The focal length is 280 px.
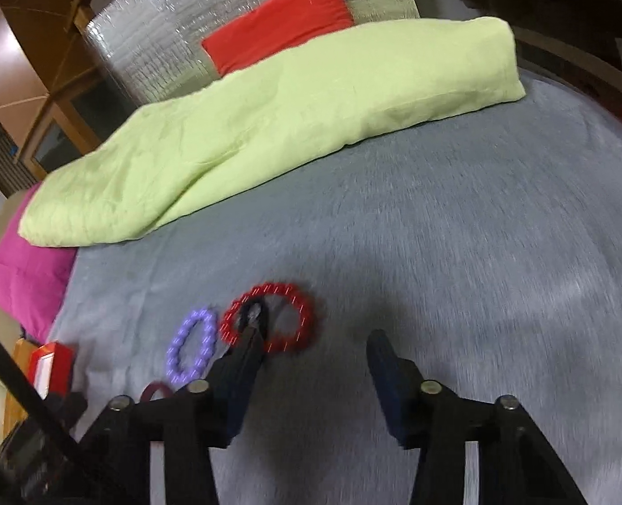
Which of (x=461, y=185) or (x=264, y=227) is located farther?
(x=264, y=227)

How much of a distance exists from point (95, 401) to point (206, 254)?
21.9 cm

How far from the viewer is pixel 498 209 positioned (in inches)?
6.24

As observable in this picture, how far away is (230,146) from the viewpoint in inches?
11.41

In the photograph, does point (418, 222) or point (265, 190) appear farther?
point (265, 190)

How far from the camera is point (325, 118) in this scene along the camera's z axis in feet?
0.806

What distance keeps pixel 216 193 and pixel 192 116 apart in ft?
0.462

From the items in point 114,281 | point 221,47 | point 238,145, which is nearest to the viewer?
point 238,145

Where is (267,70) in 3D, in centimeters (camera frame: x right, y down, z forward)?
(-5.9, -24.7, 31.2)

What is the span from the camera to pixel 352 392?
129mm

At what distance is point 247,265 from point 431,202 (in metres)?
0.150

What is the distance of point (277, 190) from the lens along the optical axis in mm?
268

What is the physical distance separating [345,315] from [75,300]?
49.0 cm

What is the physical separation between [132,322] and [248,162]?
0.216 metres

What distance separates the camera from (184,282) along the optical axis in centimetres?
24.2

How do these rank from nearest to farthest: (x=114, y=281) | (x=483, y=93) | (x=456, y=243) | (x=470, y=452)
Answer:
1. (x=470, y=452)
2. (x=456, y=243)
3. (x=483, y=93)
4. (x=114, y=281)

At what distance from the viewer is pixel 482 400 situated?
10.0 cm

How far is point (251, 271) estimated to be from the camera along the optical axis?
213 mm

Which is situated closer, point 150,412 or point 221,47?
point 150,412

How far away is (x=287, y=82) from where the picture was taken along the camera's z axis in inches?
11.22

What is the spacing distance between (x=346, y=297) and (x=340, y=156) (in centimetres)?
15.6

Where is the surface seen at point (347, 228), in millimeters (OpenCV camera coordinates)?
(27, -17, 200)

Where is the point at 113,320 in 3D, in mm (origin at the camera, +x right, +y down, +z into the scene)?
(-241, 80, 266)
